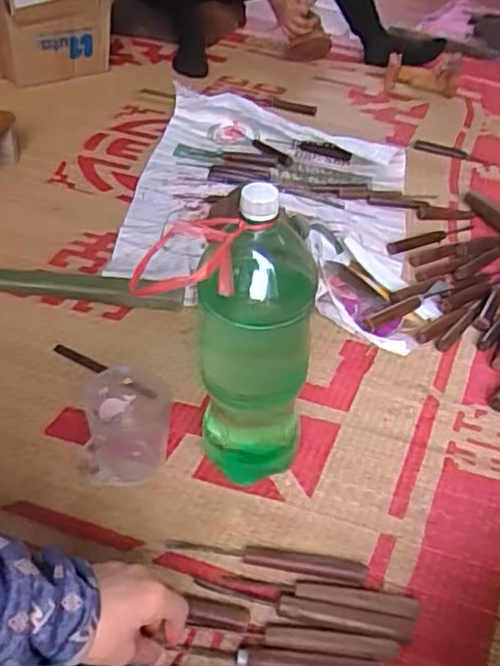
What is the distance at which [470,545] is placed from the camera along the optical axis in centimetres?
63.5

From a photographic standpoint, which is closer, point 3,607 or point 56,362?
point 3,607

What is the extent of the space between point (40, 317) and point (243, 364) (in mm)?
381

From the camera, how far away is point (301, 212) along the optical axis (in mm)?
1044

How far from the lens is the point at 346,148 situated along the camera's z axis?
1.155 m

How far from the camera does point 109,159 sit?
3.790ft

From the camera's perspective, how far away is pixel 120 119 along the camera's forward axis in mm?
1281

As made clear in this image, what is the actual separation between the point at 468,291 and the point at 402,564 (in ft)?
1.467

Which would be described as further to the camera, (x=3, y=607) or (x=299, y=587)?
(x=299, y=587)

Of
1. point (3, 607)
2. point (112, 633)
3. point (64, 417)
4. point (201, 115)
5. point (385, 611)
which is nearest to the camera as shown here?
point (3, 607)

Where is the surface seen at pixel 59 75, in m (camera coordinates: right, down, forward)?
(-0.412, -0.559, 1.382)

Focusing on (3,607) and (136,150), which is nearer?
(3,607)

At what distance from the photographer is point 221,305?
0.509m

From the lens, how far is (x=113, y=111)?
1298 mm

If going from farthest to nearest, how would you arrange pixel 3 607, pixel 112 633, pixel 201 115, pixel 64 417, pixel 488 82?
pixel 488 82
pixel 201 115
pixel 64 417
pixel 112 633
pixel 3 607

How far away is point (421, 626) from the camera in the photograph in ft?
1.869

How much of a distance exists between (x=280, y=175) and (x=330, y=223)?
0.168 m

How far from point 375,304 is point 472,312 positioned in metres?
0.135

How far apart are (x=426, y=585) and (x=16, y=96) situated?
1.229m

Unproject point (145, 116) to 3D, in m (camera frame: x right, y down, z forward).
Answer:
(-0.212, -0.440, 1.294)

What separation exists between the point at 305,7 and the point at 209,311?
116.1 centimetres

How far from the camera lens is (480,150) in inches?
51.83

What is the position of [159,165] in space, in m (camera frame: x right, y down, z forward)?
(-0.163, -0.302, 1.147)
